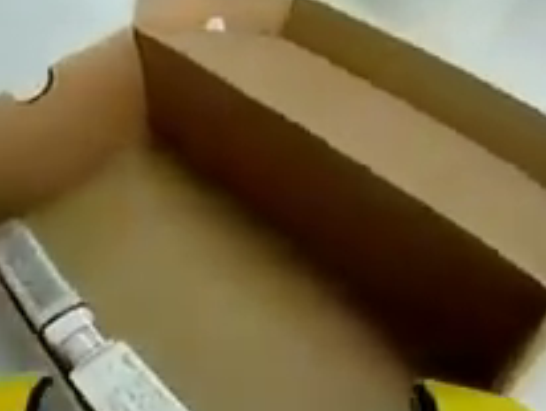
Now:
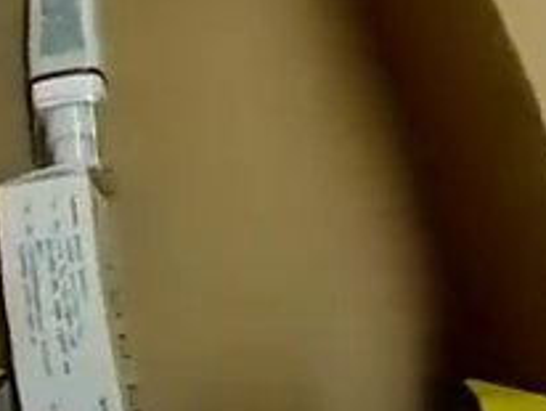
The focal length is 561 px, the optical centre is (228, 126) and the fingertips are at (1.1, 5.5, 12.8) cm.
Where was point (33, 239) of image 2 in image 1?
[111, 388]
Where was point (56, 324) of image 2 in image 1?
out of view
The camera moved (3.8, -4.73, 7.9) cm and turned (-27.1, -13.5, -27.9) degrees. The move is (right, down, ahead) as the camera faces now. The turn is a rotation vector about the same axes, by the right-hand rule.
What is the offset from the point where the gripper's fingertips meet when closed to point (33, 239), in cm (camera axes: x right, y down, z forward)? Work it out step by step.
Same point in image 1: (111, 388)
Lens distortion: too large to triangulate
Depth by eye: about 14.1 cm
Right of the camera: about -5.2 cm
Down from the camera: about 3.0 cm
From the fingertips = (right, down, depth) - fingertips = (-5.2, 3.0, 14.1) - (1.1, 5.5, 12.8) = (-6.3, -2.5, 1.3) cm
Between the fingers? no
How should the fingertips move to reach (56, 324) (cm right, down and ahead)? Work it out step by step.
Same point in image 1: out of view, so can't triangulate
Depth by eye: about 13.3 cm
Right of the camera: about -4.4 cm
Down from the camera: about 5.1 cm
From the fingertips = (right, down, depth) - fingertips = (-4.4, 5.1, 13.3) - (1.1, 5.5, 12.8) = (-5.5, -0.4, 0.5) cm
Between the fingers? no
